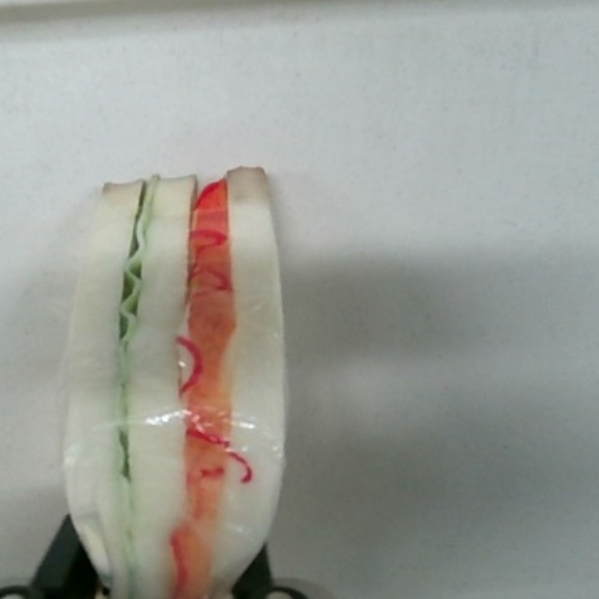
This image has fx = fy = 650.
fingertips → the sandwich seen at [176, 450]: 0.05 m
